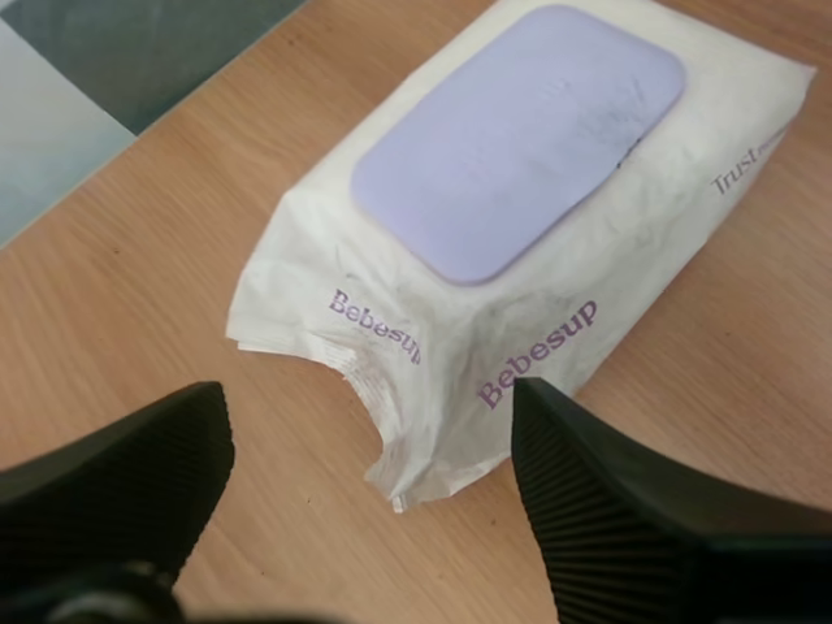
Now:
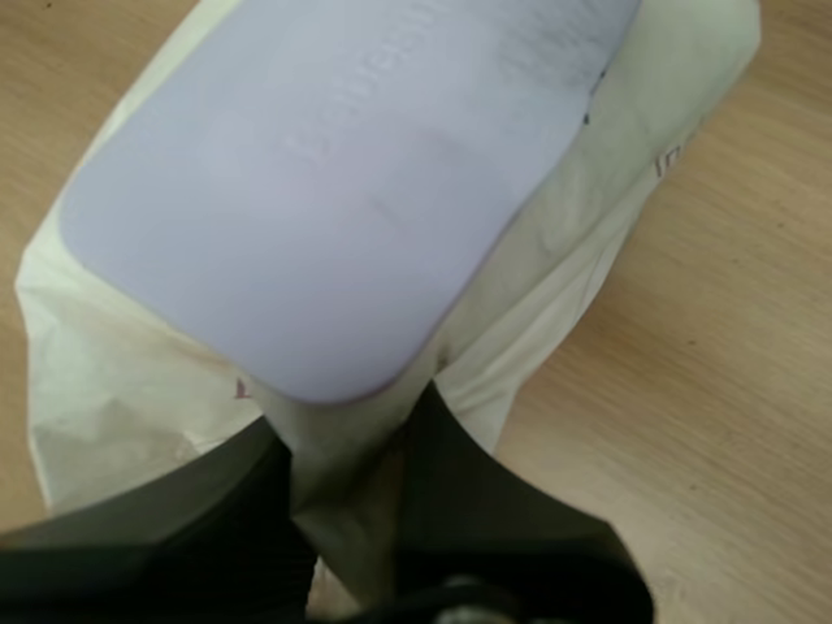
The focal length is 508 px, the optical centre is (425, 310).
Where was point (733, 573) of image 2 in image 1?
hidden
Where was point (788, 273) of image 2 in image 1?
[829, 299]
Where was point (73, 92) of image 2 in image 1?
[336, 91]
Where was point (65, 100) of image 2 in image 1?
[331, 96]
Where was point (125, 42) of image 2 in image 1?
[372, 59]
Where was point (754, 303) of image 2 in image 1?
[790, 316]
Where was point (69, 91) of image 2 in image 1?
[334, 90]
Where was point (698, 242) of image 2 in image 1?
[758, 262]
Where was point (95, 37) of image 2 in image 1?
[355, 54]
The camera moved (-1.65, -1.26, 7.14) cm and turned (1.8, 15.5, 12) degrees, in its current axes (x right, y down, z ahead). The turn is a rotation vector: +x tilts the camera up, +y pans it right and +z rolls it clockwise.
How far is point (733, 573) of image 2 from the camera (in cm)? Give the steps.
Same point in image 1: hidden, so can't triangulate
Estimated depth ~ 12.6 cm
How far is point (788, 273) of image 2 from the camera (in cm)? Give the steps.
Same point in image 1: (829, 299)
Lens distortion: small
With the camera's turn undone = (829, 299) rotated by (-1.8, -15.5, -12) degrees = (633, 257)
Parallax in x = 633 - 788 = -155 px
Pixels from centre = 633 - 425 = 208 px
Depth = (focal length * move right - pixels from centre * move ahead) / parallax = (508 * (-1.65) - 208 * 7.14) / (-155) = (-838.2 - 1485.12) / (-155) = -2323.32 / (-155) = 15.0 cm
